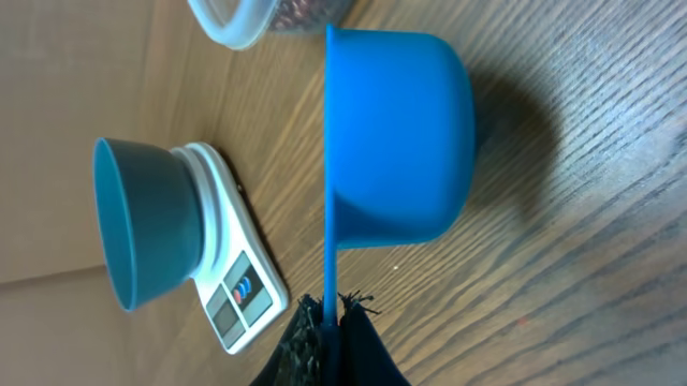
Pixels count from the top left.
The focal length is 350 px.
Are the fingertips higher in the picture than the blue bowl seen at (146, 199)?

no

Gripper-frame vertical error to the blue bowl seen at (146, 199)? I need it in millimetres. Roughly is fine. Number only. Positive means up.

-51

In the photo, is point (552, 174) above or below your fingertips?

above

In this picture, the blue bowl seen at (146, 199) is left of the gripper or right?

left

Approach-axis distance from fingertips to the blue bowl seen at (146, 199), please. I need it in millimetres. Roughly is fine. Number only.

179

